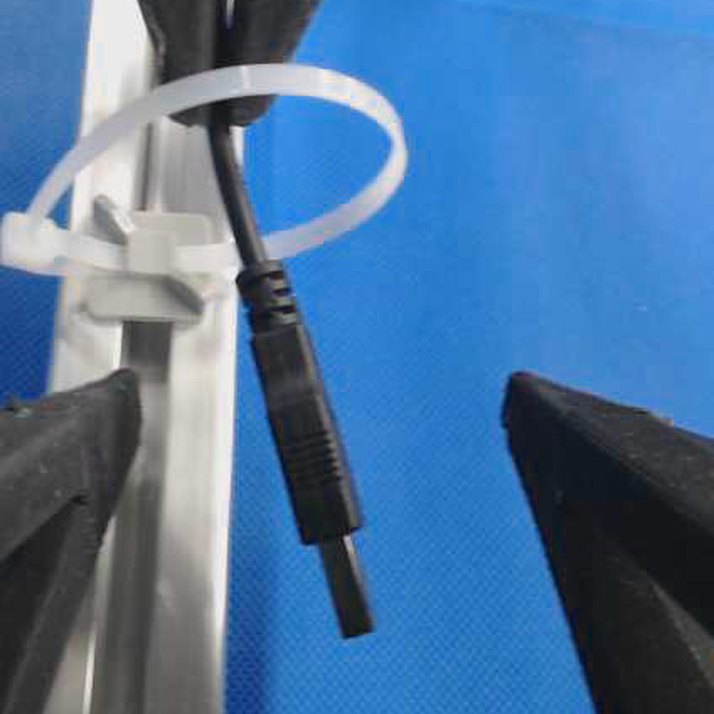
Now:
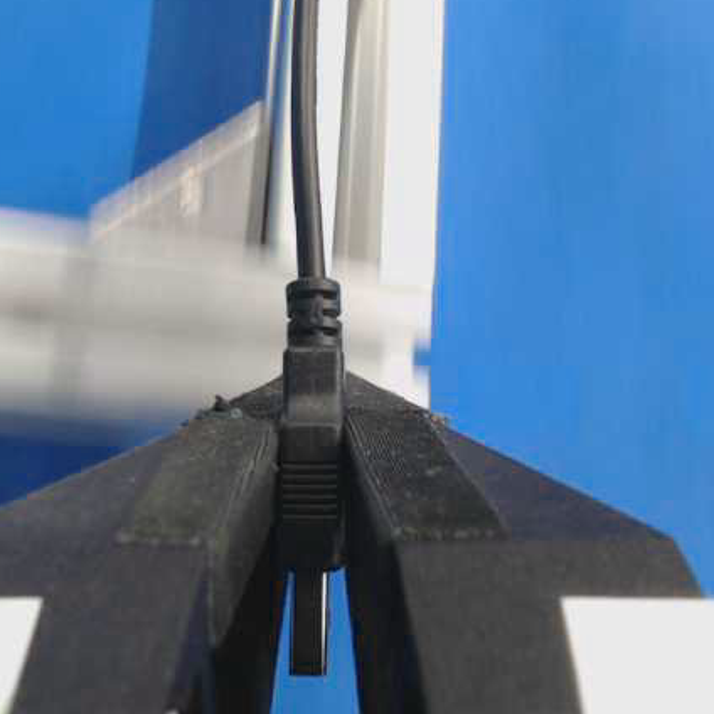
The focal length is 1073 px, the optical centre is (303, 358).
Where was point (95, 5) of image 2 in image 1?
out of view
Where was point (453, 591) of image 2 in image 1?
on the gripper
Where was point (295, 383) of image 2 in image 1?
moved
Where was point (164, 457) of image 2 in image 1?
on the gripper
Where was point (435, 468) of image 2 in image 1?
on the gripper
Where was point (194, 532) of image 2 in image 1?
on the gripper
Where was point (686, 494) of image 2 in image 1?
out of view
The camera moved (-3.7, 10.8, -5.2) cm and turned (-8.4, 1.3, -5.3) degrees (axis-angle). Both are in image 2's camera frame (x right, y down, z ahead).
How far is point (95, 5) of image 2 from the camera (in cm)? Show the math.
Same point in image 1: out of view, so can't triangulate
Depth ≈ 20.9 cm
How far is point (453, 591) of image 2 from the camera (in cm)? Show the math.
Same point in image 1: it moves with the camera, so can't triangulate
Depth ≈ 7.0 cm
